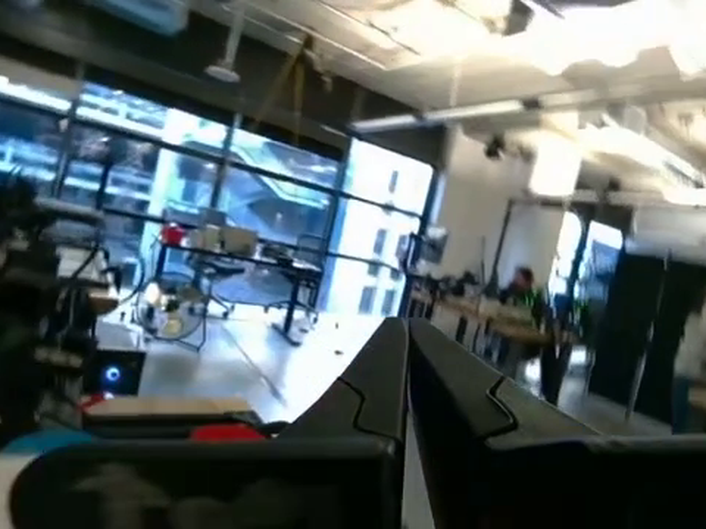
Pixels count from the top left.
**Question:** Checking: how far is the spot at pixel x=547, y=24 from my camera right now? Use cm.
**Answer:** The spot at pixel x=547, y=24 sits about 301.4 centimetres away.

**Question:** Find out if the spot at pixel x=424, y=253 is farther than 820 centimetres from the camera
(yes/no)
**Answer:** no

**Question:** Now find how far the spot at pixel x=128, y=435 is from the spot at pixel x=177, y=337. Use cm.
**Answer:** Estimated: 376.8 centimetres.

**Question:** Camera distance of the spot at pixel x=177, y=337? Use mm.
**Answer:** About 4320 millimetres from the camera.

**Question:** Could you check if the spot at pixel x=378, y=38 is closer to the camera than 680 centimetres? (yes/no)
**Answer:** yes

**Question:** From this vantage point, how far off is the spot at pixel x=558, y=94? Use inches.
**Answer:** 146.8 inches or so.

